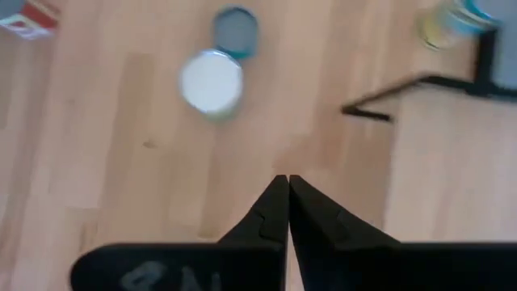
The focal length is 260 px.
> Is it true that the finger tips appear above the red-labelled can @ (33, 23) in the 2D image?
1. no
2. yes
1. no
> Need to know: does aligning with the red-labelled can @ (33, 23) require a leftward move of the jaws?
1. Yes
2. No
1. Yes
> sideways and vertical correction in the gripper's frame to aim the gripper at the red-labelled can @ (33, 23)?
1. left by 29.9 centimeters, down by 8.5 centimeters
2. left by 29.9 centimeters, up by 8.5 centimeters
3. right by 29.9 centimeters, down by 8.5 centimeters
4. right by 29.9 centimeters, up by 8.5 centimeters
2. left by 29.9 centimeters, up by 8.5 centimeters
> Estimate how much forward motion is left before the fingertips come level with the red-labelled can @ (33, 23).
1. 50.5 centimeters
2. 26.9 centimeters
2. 26.9 centimeters
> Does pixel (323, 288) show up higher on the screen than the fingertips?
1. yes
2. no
2. no
